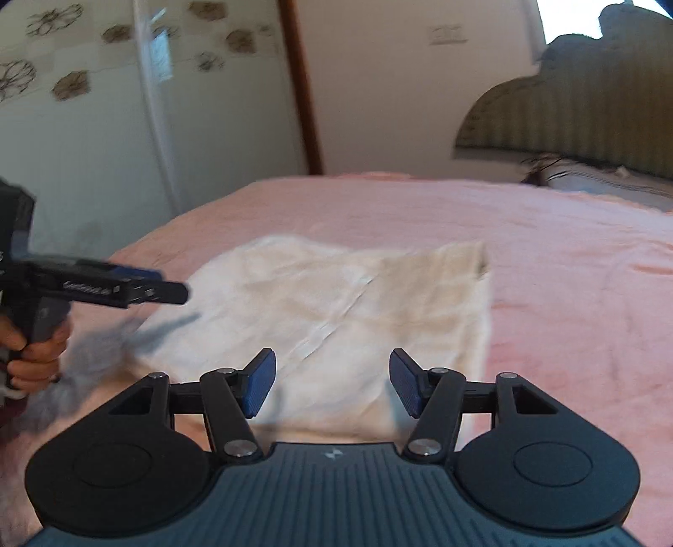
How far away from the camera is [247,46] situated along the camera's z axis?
1111 millimetres

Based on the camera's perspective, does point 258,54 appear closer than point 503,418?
No

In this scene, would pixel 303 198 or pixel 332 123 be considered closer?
pixel 303 198

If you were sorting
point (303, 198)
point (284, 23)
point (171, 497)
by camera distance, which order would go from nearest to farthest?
point (171, 497) < point (303, 198) < point (284, 23)

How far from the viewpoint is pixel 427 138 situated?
1288 mm

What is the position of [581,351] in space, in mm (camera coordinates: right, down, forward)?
(202, 54, 200)

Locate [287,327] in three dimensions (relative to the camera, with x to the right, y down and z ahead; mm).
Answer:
(-36, 30, 227)

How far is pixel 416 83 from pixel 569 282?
127.5cm

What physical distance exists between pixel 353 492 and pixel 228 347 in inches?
7.27

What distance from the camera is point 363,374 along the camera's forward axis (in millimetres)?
176

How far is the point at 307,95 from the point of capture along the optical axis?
145.0 centimetres

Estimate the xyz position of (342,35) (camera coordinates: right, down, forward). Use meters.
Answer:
(0.029, -1.224, 1.196)

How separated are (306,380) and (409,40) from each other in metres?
1.496

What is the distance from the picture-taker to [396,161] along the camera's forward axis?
143.0 centimetres

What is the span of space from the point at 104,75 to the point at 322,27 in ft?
3.593

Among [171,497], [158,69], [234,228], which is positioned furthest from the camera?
[158,69]

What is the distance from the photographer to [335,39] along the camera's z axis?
4.014 ft

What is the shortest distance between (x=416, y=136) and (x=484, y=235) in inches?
43.89

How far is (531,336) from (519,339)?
0.013 metres

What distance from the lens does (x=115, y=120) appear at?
721 mm

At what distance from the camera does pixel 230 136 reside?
1174 millimetres

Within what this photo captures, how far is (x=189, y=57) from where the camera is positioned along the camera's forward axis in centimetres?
88.9
